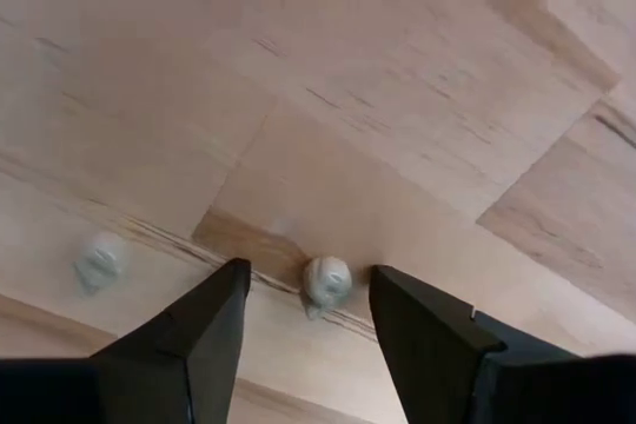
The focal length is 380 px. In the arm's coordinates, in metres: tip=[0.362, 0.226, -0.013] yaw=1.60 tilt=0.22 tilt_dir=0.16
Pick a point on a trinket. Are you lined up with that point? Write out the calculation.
Trinket: pixel (326, 279)
Spot straight below the gripper: (313, 276)
Error right in the picture ≈ 0.002 m
Error up in the picture ≈ 0.007 m
Picture right, in the arm's axes = (cos(yaw), sin(yaw)) = (cos(1.60), sin(1.60)) = (-0.029, 1.000)
Picture up, in the arm's axes = (-sin(yaw), cos(yaw)) = (-1.000, -0.029)
Move = error right * picture right + error up * picture up = 0.002 * (-0.029, 1.000) + 0.007 * (-1.000, -0.029) = (-0.007, 0.002) m
Goal = tip + move = (0.362, 0.226) + (-0.007, 0.002) = (0.355, 0.228) m
Length of the move = sqrt((-0.007)^2 + 0.002^2) = 0.007 m
Lined up (within 0.02 m)? 0.007 < 0.02, so yes
